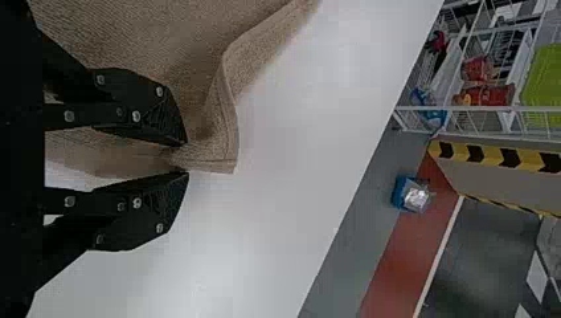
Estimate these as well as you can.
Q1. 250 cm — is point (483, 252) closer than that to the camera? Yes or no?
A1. no

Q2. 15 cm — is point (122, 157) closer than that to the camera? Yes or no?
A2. no

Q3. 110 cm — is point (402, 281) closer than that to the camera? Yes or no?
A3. no

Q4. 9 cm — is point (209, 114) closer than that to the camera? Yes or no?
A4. no

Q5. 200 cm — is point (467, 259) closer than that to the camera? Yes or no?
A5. no

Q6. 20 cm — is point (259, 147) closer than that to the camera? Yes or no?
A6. no

